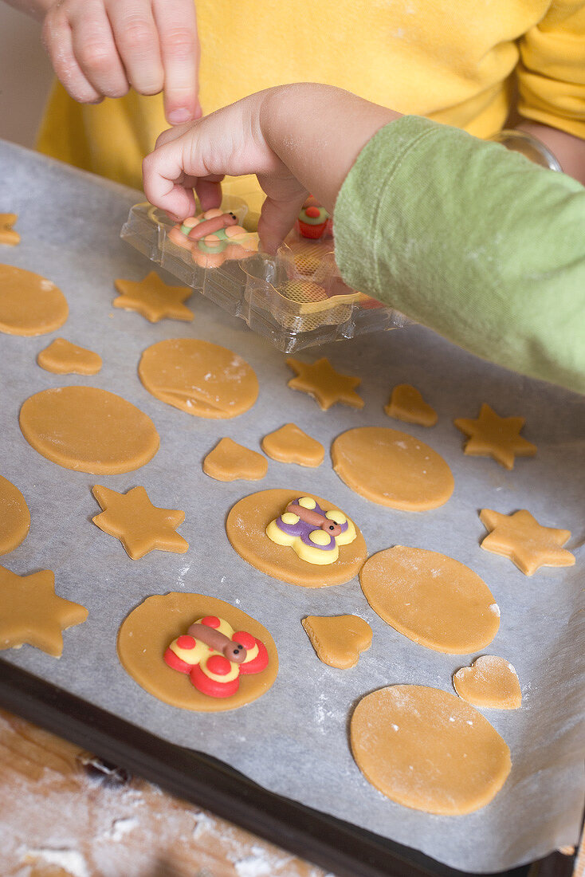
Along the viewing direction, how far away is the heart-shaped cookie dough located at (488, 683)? 47.1 centimeters
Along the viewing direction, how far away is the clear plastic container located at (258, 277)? 56.2 centimeters
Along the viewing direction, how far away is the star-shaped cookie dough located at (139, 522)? 49.0 centimeters
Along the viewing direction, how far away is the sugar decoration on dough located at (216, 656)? 44.2 centimeters
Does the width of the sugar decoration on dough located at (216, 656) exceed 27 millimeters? yes
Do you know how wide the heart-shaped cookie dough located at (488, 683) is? 2.8 centimeters
